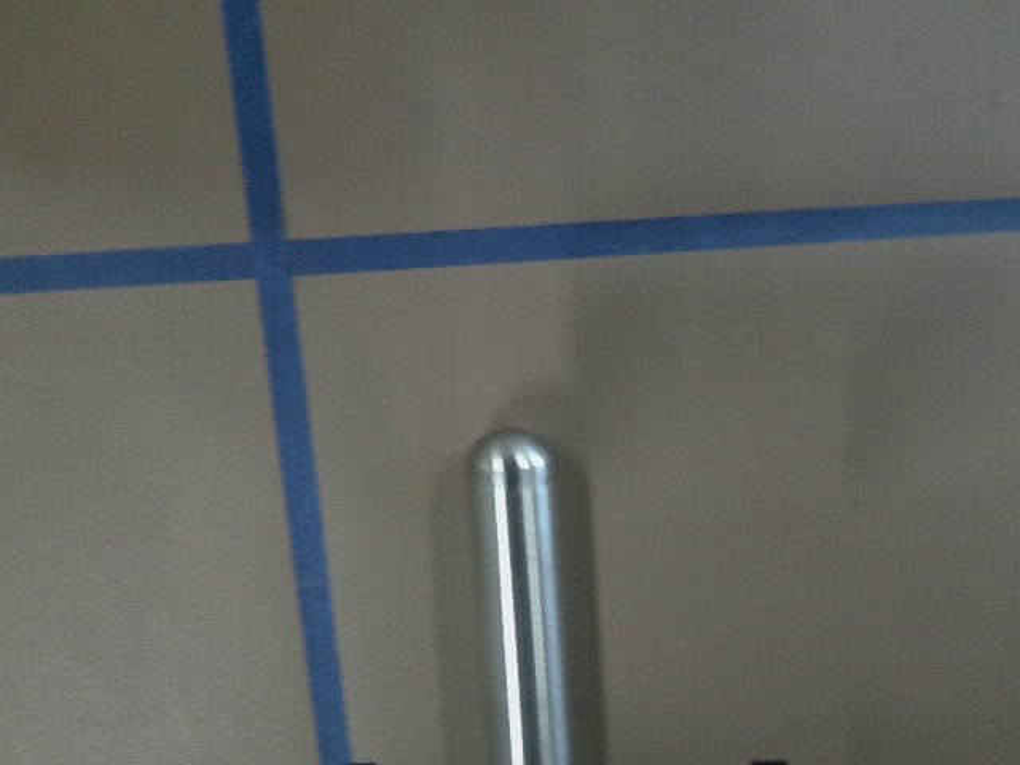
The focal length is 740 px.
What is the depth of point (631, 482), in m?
0.22
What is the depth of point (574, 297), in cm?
20.8
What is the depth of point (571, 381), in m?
0.21
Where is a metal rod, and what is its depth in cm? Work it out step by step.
Position in the image: (512, 462)
Endpoints: (485, 600), (560, 596)
Size in pixels = sqrt((560 - 485)**2 + (600 - 596)**2) = 75 px
Real size ~ 2.1 cm
Distance from the camera = focal length * real size / size in pixels = 740 * 2.1 / 75 = 20.7 cm
